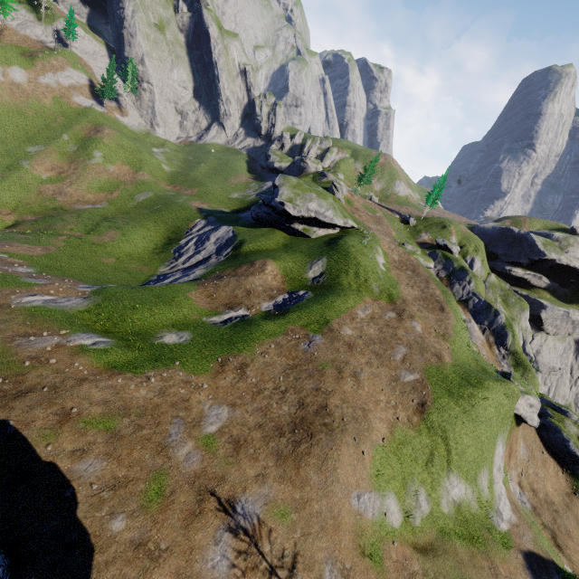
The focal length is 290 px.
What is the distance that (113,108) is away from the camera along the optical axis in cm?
6706

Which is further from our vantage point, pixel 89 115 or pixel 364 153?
pixel 364 153

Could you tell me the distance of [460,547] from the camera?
17.2m

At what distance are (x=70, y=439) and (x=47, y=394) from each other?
115 inches

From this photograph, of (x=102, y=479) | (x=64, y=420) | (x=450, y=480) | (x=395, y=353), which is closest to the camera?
(x=102, y=479)

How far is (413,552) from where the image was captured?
15.5 m

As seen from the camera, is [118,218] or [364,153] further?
[364,153]

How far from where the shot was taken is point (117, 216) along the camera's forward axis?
4691cm

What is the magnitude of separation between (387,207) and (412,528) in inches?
2281

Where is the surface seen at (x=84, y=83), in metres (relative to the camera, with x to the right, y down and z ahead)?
(-45.12, -45.32, 63.75)

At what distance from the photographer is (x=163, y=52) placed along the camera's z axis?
73.1m

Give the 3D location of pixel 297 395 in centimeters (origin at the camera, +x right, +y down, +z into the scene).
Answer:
(51, 699, 1903)

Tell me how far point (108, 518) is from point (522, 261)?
6835cm

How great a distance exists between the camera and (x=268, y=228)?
4344cm

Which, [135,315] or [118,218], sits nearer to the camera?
[135,315]

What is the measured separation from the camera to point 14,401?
13.5 meters

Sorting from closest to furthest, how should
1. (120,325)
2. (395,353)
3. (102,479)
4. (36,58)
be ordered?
(102,479)
(120,325)
(395,353)
(36,58)

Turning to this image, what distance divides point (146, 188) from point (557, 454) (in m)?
70.1

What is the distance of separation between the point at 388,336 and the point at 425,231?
37.9 metres

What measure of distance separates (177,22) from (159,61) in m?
15.8

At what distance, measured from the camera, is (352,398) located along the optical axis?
19.7 m

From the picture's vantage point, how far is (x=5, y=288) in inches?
856

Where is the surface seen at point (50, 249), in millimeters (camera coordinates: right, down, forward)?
(-28000, -4711, 33875)
